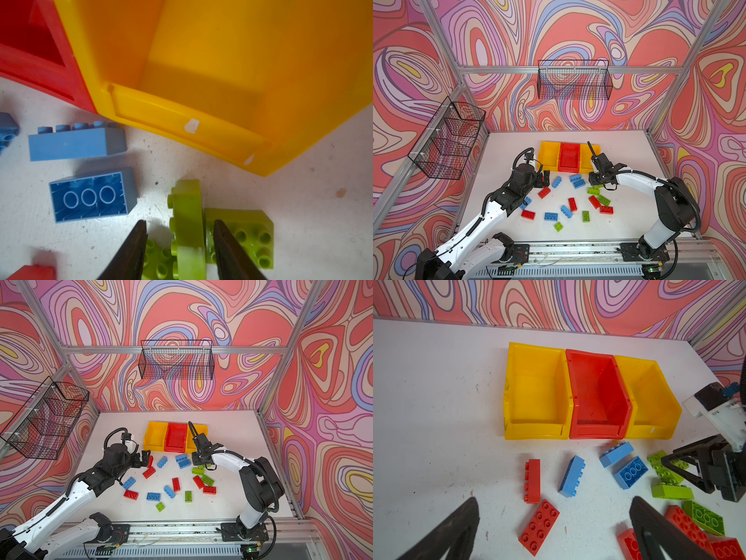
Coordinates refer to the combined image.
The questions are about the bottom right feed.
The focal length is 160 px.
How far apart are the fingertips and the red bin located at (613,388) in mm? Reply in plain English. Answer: That's about 315 mm.
